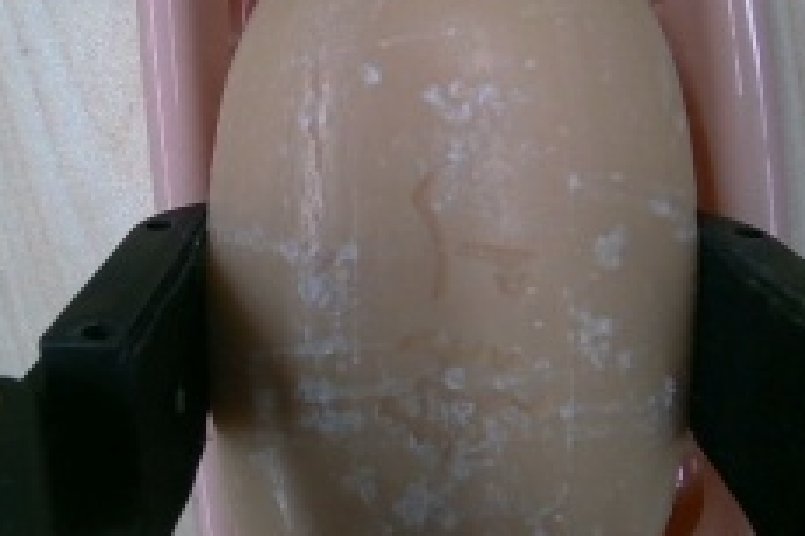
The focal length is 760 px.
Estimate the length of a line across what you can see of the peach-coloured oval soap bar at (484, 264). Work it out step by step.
Real size ≈ 5.1 cm
Endpoints: (211, 264), (691, 264)
Size in pixels = 691 - 211 = 480 px
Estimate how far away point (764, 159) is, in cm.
10.1
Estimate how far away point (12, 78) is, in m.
0.142
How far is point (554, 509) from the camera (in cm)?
7.4
